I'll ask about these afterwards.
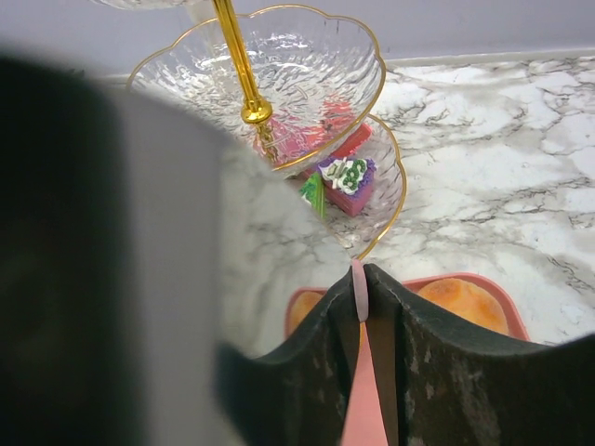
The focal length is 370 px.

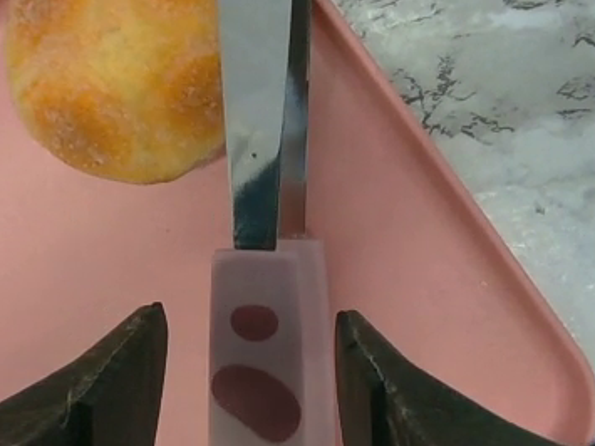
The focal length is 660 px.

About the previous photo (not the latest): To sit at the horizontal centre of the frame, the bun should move left.
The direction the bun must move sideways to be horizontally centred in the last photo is right.
